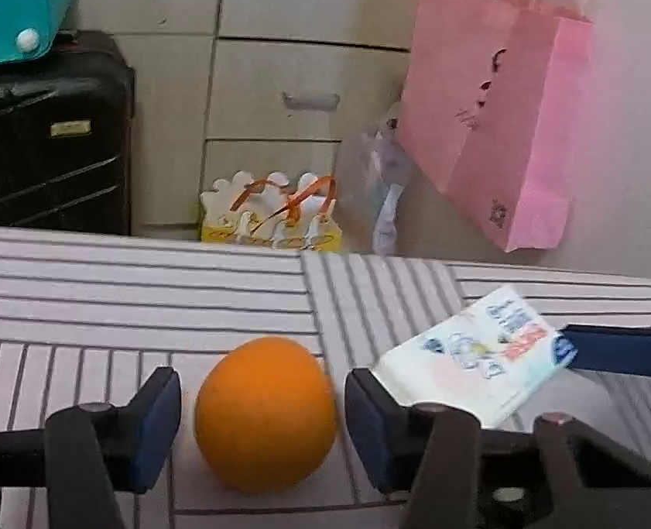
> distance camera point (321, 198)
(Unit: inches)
~40.2 inches
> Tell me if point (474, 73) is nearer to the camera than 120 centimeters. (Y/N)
Y
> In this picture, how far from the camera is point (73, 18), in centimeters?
~74.3 centimeters
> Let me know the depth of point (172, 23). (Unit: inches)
~31.7 inches
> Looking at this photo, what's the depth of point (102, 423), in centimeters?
~10.3 centimeters
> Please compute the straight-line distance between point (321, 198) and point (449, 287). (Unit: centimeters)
~77.6 centimeters
